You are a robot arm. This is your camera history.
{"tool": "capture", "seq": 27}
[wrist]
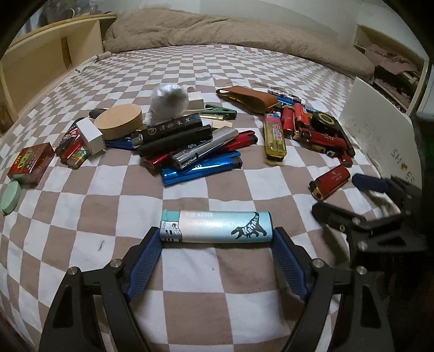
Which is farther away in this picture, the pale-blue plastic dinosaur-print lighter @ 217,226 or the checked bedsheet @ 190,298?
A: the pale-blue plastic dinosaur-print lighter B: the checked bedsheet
A: the pale-blue plastic dinosaur-print lighter
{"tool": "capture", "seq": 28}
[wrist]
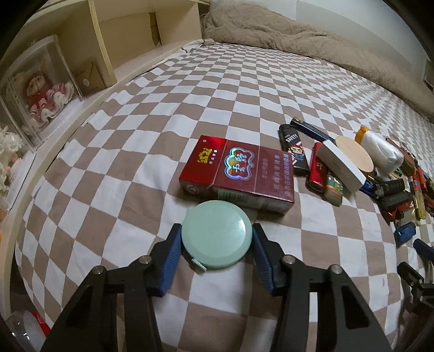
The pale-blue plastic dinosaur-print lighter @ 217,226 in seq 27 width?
0.9 inches
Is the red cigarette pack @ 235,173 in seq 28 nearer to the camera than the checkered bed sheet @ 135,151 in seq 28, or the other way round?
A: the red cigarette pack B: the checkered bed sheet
A: the red cigarette pack
